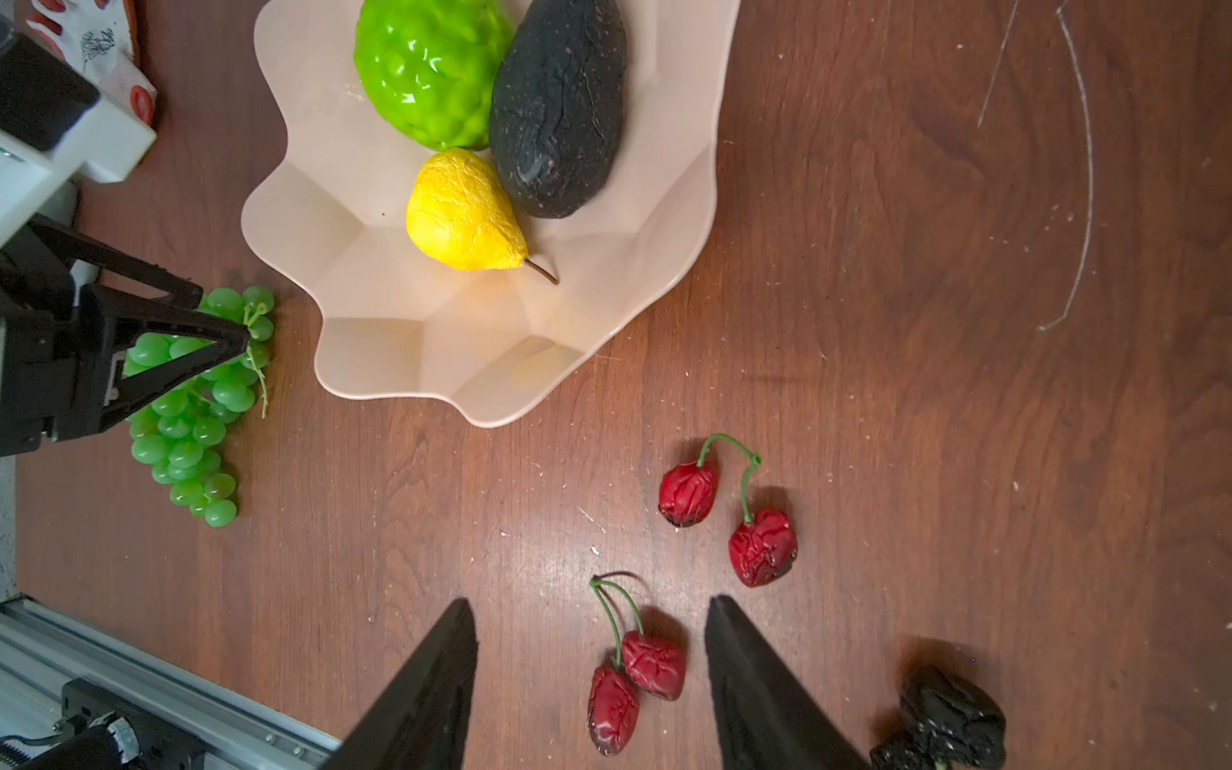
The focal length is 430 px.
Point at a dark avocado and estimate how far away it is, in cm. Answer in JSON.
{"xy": [558, 94], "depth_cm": 17.2}
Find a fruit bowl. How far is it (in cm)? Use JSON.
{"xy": [477, 341], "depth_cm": 22.3}
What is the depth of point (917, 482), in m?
0.184
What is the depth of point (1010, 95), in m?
0.172
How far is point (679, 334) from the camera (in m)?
0.218
